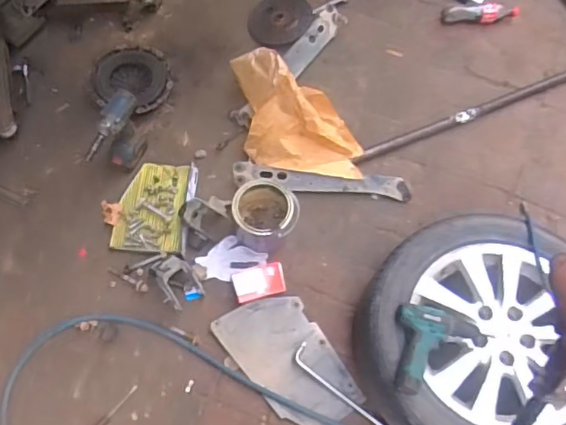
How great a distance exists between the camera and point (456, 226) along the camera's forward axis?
4.261ft

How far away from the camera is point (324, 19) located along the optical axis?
1.642m

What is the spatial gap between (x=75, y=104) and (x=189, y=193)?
50.5 centimetres

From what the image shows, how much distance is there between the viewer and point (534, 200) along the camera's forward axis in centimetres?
151.4

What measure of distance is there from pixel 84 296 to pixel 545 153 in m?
1.272

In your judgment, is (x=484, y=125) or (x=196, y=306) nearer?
(x=196, y=306)

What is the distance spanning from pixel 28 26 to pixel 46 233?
631 mm

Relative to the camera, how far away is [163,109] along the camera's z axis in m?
1.587

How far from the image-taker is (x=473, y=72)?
163.3 cm

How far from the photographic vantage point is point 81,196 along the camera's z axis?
1.505 metres

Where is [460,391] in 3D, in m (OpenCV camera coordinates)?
(0.370, 0.375, 1.190)

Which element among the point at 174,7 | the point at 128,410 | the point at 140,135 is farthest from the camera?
the point at 174,7

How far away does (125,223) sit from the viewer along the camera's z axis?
1.453 m

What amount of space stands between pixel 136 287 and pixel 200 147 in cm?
45.4

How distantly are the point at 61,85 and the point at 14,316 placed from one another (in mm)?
714

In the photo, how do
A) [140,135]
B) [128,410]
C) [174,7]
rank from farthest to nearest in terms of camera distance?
[174,7] > [140,135] > [128,410]

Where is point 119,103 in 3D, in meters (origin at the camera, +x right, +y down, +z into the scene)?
(-0.394, -0.261, 1.335)

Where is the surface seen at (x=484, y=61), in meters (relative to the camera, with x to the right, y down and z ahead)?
(0.558, -0.420, 1.639)

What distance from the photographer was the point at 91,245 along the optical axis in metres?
1.469

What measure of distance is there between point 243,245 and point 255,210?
0.098 m

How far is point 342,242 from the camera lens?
1525mm

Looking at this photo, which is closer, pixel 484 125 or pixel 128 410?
pixel 128 410

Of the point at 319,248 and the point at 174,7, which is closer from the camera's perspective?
the point at 319,248
